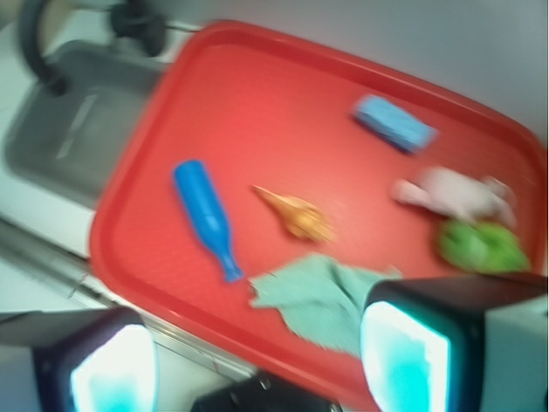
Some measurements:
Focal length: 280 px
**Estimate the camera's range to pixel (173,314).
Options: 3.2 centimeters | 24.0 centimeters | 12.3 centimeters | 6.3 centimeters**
24.0 centimeters

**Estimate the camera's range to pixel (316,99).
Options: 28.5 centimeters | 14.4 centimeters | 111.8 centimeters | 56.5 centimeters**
28.5 centimeters

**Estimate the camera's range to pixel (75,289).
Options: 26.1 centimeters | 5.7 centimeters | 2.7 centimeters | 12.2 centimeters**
26.1 centimeters

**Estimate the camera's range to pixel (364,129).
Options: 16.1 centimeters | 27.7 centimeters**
27.7 centimeters

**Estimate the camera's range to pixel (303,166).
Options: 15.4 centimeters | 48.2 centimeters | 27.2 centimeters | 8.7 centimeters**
27.2 centimeters

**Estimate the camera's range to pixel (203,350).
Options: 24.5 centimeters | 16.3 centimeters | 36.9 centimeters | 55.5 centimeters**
24.5 centimeters

